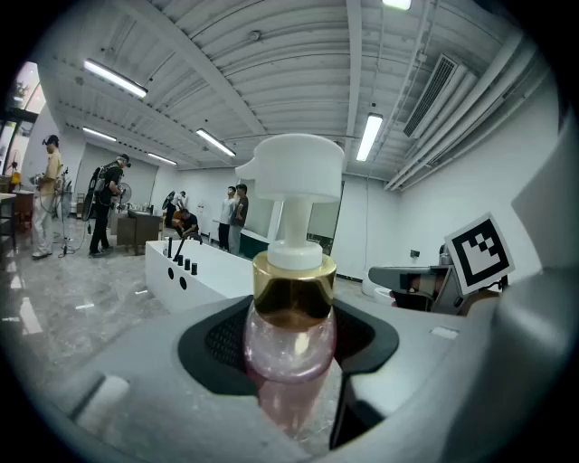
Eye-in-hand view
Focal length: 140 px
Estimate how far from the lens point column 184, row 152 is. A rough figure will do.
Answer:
About 398 cm from the camera.
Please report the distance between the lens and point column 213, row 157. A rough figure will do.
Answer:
Looks like 439 cm.
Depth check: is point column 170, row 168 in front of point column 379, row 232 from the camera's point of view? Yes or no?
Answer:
No
